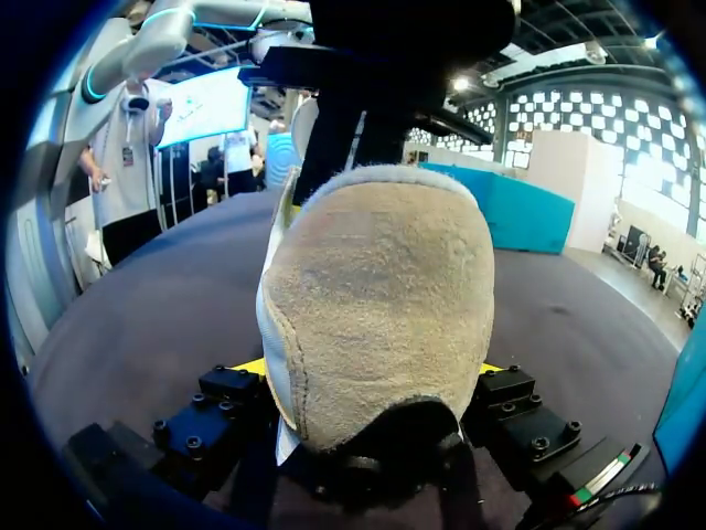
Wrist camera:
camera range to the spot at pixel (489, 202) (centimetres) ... 35
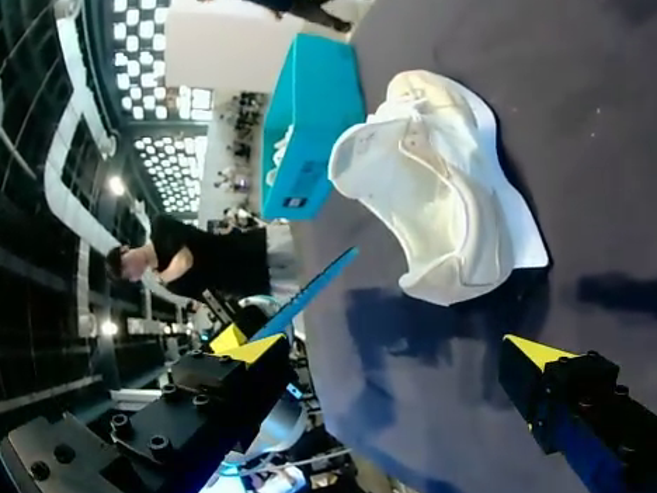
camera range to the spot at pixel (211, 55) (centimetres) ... 461
